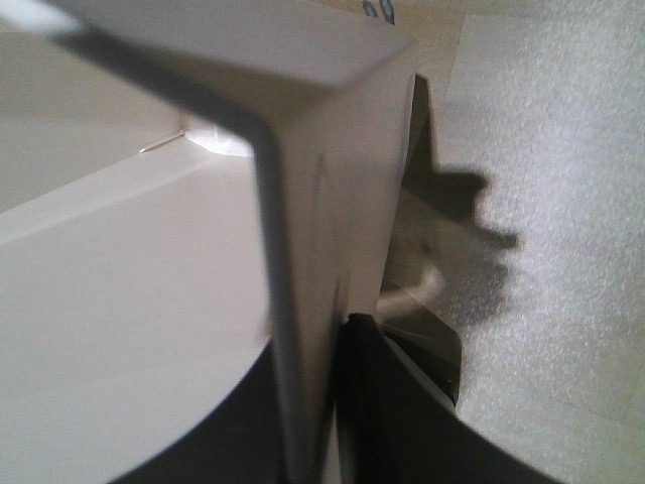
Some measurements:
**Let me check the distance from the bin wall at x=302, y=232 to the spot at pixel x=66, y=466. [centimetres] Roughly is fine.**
17 cm

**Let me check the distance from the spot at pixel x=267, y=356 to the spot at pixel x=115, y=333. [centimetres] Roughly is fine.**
20 cm

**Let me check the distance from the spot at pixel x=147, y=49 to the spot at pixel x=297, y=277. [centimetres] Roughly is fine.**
4 cm

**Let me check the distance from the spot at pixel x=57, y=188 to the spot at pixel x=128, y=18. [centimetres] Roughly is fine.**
56 cm

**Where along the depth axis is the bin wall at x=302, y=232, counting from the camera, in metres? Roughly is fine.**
0.07 m

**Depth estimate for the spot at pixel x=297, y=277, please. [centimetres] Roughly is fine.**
7 cm

